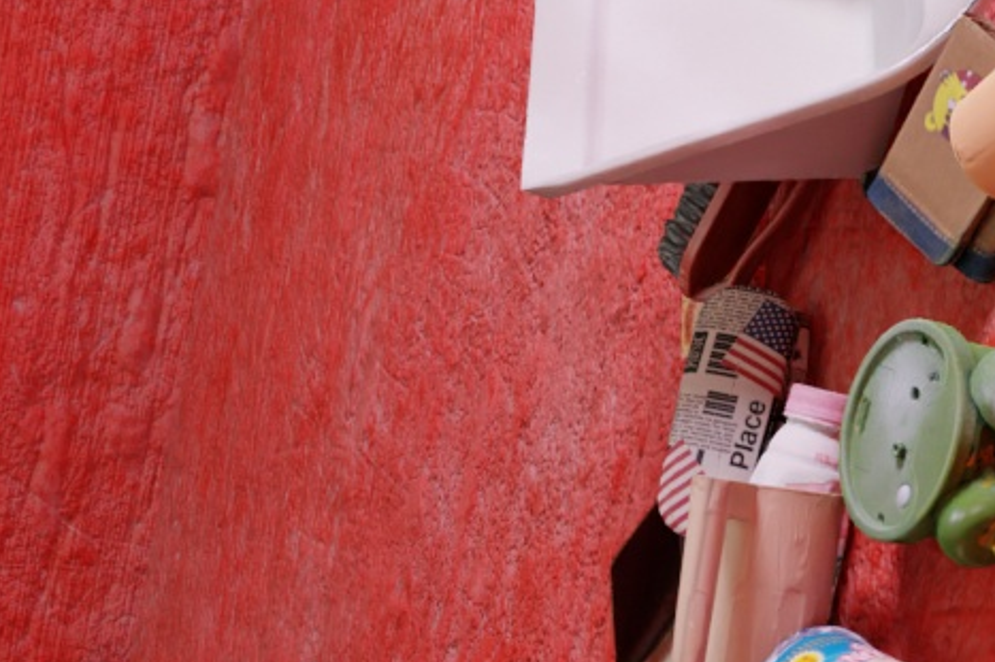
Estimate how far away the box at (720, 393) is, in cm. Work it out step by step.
Opposite edges: (730, 285), (683, 533)
Real size ≈ 15.4 cm
Size in the image = √((730 − 683)² + (533 − 285)²) = 252 px
Focal length ≈ 1960 px
Depth = focal length × real size / size in the image = 1960 × 15.4 / 252 = 119.8 cm
